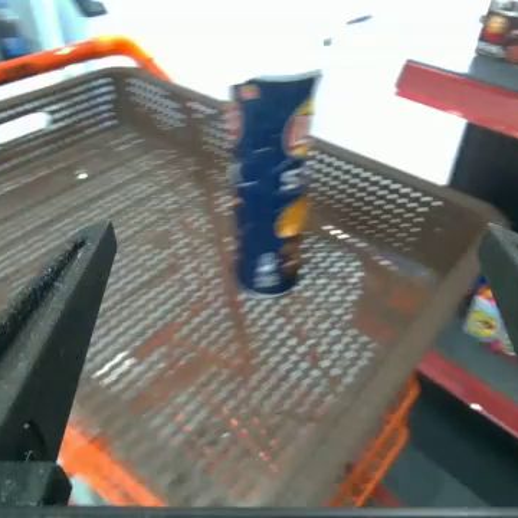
From the camera, how far is the blue can, in centimetres? Just the number.
29.9
From the camera, how far is the cart, in centimetres? Just the number.
37.2
width of the blue can, in centimetres? Just the number.
5.4
